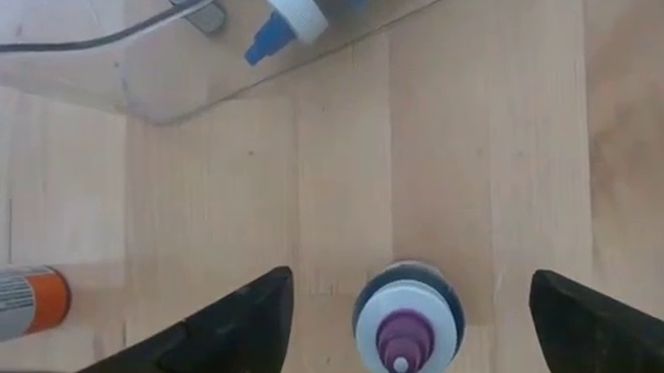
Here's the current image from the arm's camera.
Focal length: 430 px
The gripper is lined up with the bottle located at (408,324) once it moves 2 millimetres left and 5 millimetres down.
